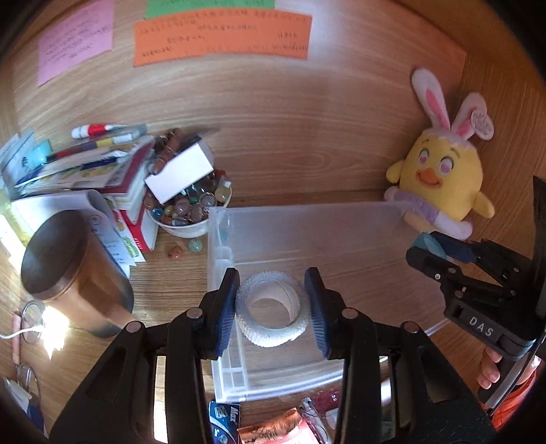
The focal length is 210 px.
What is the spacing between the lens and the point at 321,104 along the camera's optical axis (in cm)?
24.7

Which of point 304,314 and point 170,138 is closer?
point 304,314

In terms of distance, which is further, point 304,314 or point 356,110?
point 356,110

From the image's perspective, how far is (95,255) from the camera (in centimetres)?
12.9

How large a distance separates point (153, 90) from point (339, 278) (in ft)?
1.06

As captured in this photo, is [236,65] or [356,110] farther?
[356,110]

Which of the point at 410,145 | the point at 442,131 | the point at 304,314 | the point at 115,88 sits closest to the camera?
the point at 304,314

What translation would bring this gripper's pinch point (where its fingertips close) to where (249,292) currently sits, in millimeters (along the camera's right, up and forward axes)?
(-11, -1, -29)

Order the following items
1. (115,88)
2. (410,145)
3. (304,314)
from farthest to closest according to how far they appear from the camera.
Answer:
(410,145) → (115,88) → (304,314)

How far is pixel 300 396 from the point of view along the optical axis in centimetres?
14.2

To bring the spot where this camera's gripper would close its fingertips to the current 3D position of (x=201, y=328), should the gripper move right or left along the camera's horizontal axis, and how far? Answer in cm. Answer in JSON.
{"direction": "left", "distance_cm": 2.7}

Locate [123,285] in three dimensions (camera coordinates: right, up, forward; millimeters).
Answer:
(-154, -66, 168)

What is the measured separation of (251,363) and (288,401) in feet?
0.17

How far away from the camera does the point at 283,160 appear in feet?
0.98

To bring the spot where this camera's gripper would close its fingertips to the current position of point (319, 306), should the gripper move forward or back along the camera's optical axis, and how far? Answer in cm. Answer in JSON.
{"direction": "back", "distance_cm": 4.8}

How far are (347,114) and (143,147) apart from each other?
0.27 metres

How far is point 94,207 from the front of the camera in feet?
0.46

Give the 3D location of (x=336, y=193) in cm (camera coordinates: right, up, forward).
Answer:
(11.5, 4.9, 36.3)

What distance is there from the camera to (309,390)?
0.15 m

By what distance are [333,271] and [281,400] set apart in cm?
16.0

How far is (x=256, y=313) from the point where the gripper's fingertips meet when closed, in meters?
0.09

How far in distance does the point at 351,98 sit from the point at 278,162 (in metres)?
0.14

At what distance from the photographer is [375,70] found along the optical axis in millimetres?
213

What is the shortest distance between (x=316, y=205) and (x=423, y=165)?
0.20 meters

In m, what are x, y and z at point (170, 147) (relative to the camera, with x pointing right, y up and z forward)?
(-0.102, 0.073, 0.183)

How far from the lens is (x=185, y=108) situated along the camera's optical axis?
215 mm

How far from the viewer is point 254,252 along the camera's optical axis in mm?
249
